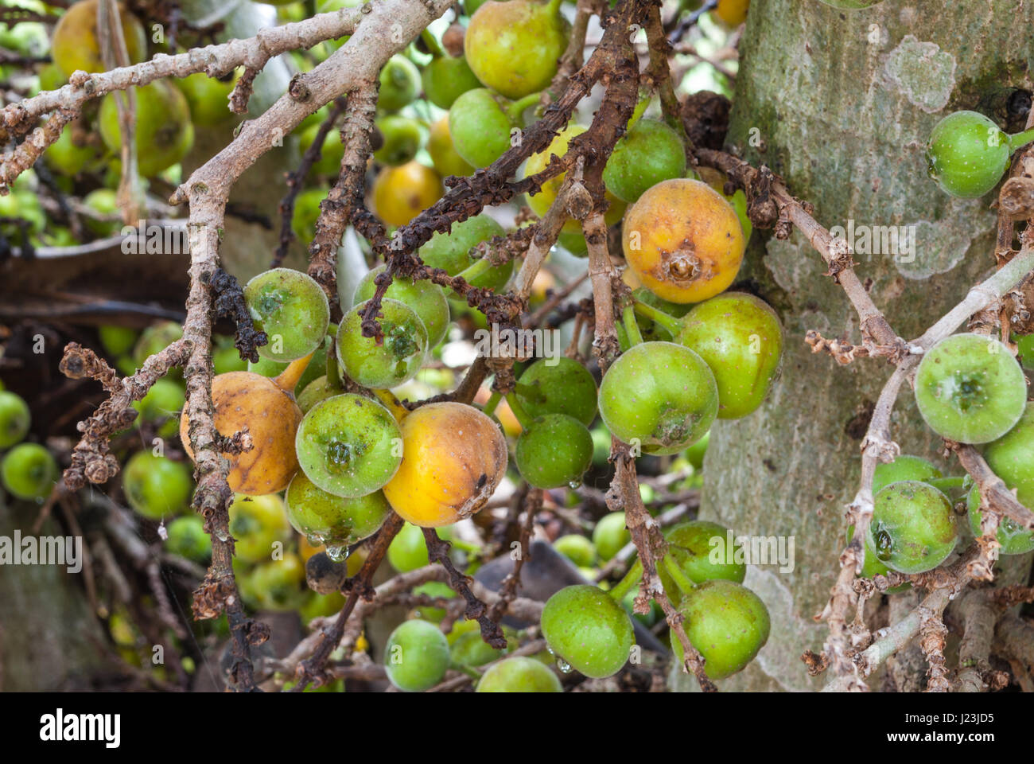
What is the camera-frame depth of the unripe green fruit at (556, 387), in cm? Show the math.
Opposite edges: (515, 390), (597, 390)
Actual size across the view ≈ 2.2 cm
Apparent size = 597 - 515 = 82 px
Focal length ≈ 2810 px
Distance = focal length × actual size / apparent size = 2810 × 2.2 / 82 = 75.4 cm
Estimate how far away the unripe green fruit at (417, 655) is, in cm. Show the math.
Opposite edges: (417, 618), (417, 691)
Actual size across the view ≈ 2.1 cm
Apparent size = 691 - 618 = 73 px
Distance = focal length × actual size / apparent size = 2810 × 2.1 / 73 = 80.8 cm
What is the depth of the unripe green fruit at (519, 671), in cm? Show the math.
Opposite edges: (475, 688), (563, 688)
Actual size across the view ≈ 2.5 cm
Apparent size = 563 - 475 = 88 px
Distance = focal length × actual size / apparent size = 2810 × 2.5 / 88 = 79.8 cm
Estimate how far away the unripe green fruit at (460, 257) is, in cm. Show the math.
Opposite edges: (423, 261), (513, 261)
Actual size across the view ≈ 2.4 cm
Apparent size = 513 - 423 = 90 px
Distance = focal length × actual size / apparent size = 2810 × 2.4 / 90 = 74.9 cm
